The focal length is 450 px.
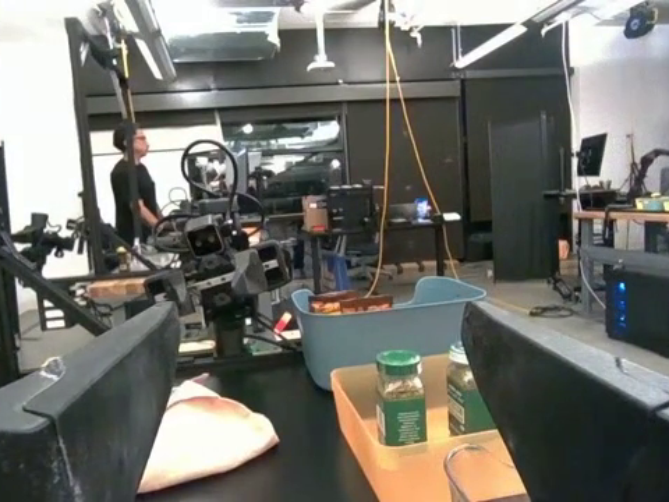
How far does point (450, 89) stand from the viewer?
5.028 meters

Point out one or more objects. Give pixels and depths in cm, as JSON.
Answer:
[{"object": "person", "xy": [131, 181], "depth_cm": 254.9}]

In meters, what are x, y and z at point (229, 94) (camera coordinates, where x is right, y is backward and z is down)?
(-1.100, -4.614, -1.632)

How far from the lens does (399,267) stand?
4999 mm

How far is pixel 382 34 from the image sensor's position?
4870mm

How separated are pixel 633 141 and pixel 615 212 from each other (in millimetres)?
2305

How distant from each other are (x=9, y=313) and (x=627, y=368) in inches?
32.18

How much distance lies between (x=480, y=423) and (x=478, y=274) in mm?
4888

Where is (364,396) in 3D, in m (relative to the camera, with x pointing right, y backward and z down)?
(0.035, -0.558, 0.177)

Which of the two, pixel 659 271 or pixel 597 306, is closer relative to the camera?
pixel 659 271

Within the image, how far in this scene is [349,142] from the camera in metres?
4.865

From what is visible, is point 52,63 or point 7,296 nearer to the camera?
point 7,296

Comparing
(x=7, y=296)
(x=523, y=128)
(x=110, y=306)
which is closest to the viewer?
(x=7, y=296)

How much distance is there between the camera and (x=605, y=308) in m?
3.434

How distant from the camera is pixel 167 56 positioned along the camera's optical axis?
3.594m

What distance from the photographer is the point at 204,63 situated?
14.932 ft

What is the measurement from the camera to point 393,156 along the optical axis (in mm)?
4969

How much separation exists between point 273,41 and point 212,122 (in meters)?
1.013
